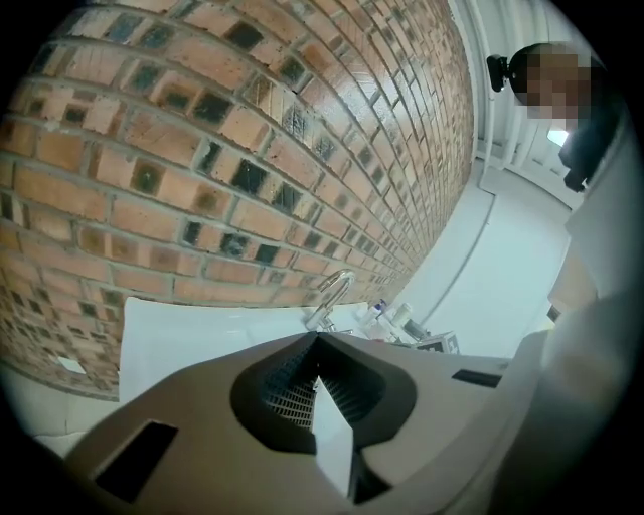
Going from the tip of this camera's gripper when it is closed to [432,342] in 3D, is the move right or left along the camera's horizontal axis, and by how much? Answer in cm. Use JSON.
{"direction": "right", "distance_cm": 20.9}

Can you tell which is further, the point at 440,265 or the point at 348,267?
the point at 440,265

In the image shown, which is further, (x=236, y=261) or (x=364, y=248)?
(x=364, y=248)

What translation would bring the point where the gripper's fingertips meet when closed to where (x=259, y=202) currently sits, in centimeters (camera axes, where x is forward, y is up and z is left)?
(13.8, 14.4, 11.4)

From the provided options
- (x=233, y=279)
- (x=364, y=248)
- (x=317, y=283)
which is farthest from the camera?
(x=364, y=248)

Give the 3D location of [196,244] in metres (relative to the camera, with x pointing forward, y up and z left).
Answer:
(0.219, 0.016, 0.212)

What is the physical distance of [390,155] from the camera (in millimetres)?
359

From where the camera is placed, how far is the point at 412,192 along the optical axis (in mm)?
536

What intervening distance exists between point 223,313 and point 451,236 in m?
1.940

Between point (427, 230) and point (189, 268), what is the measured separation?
4.150ft

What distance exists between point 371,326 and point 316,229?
596 millimetres

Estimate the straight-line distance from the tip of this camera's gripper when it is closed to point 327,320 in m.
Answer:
0.411

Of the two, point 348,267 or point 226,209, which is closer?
point 226,209

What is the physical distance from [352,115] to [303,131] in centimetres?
12.1

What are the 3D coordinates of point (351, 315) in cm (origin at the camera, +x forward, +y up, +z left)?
(74.7, -31.7, -16.5)

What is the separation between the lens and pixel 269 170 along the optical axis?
226 mm

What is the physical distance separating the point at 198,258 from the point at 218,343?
0.658 ft

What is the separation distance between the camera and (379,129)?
290mm

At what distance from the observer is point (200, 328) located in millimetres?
263

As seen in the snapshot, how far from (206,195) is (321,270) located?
13.87 inches

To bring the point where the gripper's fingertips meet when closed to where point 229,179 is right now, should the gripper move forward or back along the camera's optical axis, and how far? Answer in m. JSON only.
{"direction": "forward", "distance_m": 0.090}

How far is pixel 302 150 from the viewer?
0.773 feet

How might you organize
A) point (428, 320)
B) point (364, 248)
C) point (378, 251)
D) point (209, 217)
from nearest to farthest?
point (209, 217)
point (364, 248)
point (378, 251)
point (428, 320)

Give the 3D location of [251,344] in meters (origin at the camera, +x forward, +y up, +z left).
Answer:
(0.330, -0.227, 0.173)

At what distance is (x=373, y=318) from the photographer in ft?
2.410

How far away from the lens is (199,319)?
0.269 metres

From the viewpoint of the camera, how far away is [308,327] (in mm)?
491
